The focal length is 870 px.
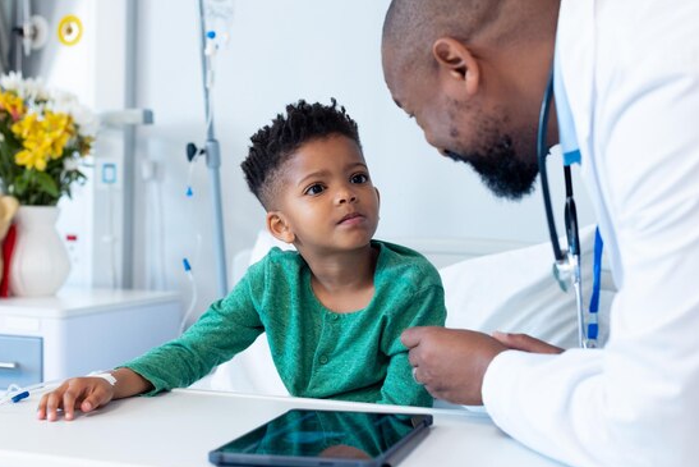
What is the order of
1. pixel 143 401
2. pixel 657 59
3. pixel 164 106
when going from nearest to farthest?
pixel 657 59
pixel 143 401
pixel 164 106

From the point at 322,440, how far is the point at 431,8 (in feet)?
1.64

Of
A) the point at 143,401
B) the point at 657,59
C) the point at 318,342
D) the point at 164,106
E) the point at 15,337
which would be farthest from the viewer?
the point at 164,106

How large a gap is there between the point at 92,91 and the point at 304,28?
2.42 ft

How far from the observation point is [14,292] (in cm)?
246

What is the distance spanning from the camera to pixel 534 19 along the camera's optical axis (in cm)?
96

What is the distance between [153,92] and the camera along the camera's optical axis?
2.71 meters

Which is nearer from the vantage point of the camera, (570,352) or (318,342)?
(570,352)

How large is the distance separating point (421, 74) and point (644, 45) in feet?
0.96

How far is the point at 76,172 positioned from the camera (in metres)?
2.51

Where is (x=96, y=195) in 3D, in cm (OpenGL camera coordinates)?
(-79, 12, -273)

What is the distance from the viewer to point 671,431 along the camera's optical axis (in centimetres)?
73

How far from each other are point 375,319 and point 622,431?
0.65 metres

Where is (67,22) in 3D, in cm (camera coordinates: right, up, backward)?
(-91, 68, -282)

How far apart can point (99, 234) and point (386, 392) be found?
1.68 meters

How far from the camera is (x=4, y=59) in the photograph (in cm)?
284

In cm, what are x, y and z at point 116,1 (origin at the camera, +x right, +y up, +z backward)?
(-71, 71, -268)

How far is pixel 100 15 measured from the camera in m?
2.69

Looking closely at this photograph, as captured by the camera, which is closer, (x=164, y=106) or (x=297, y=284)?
(x=297, y=284)

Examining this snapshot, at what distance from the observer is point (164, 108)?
269 cm

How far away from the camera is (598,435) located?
0.77 meters

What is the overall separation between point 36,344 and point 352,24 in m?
1.19
